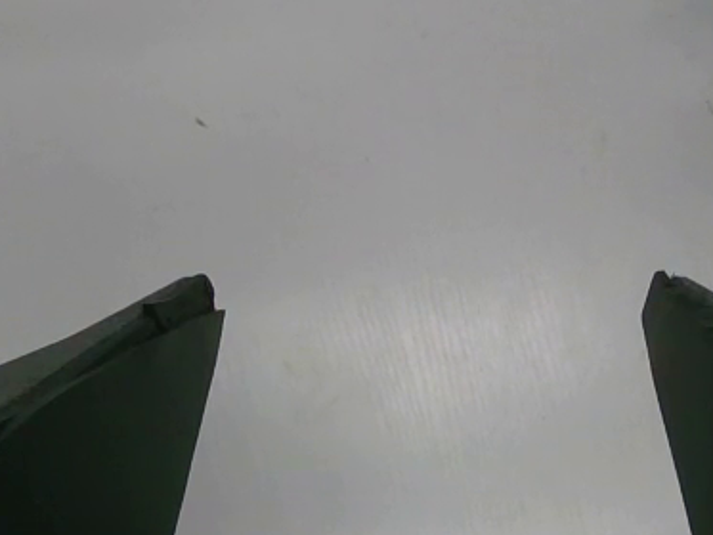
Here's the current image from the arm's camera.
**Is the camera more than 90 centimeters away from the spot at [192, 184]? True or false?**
False.

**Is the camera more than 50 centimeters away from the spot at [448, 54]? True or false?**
False.

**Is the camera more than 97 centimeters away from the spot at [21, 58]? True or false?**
False.

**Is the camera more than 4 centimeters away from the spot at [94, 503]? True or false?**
True.

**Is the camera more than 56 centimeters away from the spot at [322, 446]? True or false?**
False.

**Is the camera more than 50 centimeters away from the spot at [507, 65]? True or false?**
False.

